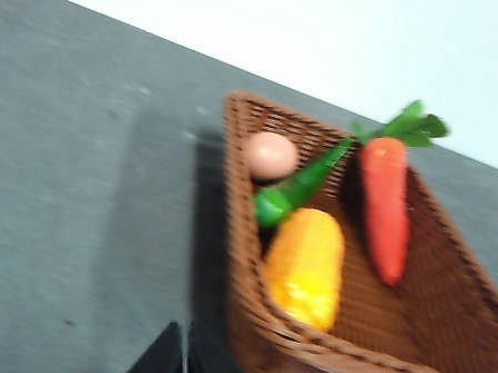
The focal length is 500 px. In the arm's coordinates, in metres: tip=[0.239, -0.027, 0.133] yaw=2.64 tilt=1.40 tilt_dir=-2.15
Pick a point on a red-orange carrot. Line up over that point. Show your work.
Red-orange carrot: at (386, 205)
Where the gripper would land: below the image
Gap right in the image ≈ 0.202 m
Gap up in the image ≈ 0.275 m
Image right, in the arm's axes = (cos(yaw), sin(yaw)) = (cos(2.64), sin(2.64)) = (-0.877, 0.481)
Image up, in the arm's axes = (-sin(yaw), cos(yaw)) = (-0.481, -0.877)
Move = gap right × image right + gap up × image up = 0.202 × (-0.877, 0.481) + 0.275 × (-0.481, -0.877) = (-0.309, -0.144) m
New position = tip + move = (0.239, -0.027) + (-0.309, -0.144) = (-0.070, -0.171) m
Length of the move = √((-0.309)² + (-0.144)²) = 0.341 m
Lined up before the move (within 0.02 m)? 0.341 ≥ 0.02, so no
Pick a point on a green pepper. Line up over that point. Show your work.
Green pepper: at (299, 184)
Where the gripper would land: below the image
Gap right in the image ≈ 0.124 m
Gap up in the image ≈ 0.275 m
Image right, in the arm's axes = (cos(yaw), sin(yaw)) = (cos(2.64), sin(2.64)) = (-0.877, 0.481)
Image up, in the arm's axes = (-sin(yaw), cos(yaw)) = (-0.481, -0.877)
Move = gap right × image right + gap up × image up = 0.124 × (-0.877, 0.481) + 0.275 × (-0.481, -0.877) = (-0.241, -0.182) m
New position = tip + move = (0.239, -0.027) + (-0.241, -0.182) = (-0.002, -0.209) m
Length of the move = √((-0.241)² + (-0.182)²) = 0.302 m
Lined up before the move (within 0.02 m)? 0.302 ≥ 0.02, so no
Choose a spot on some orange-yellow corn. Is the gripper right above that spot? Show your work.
Orange-yellow corn: at (305, 266)
Where the gripper would land: below the image
Gap right in the image ≈ 0.092 m
Gap up in the image ≈ 0.136 m
Image right, in the arm's axes = (cos(yaw), sin(yaw)) = (cos(2.64), sin(2.64)) = (-0.877, 0.481)
Image up, in the arm's axes = (-sin(yaw), cos(yaw)) = (-0.481, -0.877)
Move = gap right × image right + gap up × image up = 0.092 × (-0.877, 0.481) + 0.136 × (-0.481, -0.877) = (-0.146, -0.075) m
New position = tip + move = (0.239, -0.027) + (-0.146, -0.075) = (0.093, -0.102) m
Length of the move = √((-0.146)² + (-0.075)²) = 0.164 m
Lined up (within 0.02 m)? 0.164 ≥ 0.02, so no
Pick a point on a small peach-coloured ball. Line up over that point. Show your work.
Small peach-coloured ball: at (269, 153)
Where the gripper would land: below the image
Gap right in the image ≈ 0.100 m
Gap up in the image ≈ 0.305 m
Image right, in the arm's axes = (cos(yaw), sin(yaw)) = (cos(2.64), sin(2.64)) = (-0.877, 0.481)
Image up, in the arm's axes = (-sin(yaw), cos(yaw)) = (-0.481, -0.877)
Move = gap right × image right + gap up × image up = 0.100 × (-0.877, 0.481) + 0.305 × (-0.481, -0.877) = (-0.234, -0.219) m
New position = tip + move = (0.239, -0.027) + (-0.234, -0.219) = (0.005, -0.246) m
Length of the move = √((-0.234)² + (-0.219)²) = 0.320 m
Lined up before the move (within 0.02 m)? 0.320 ≥ 0.02, so no
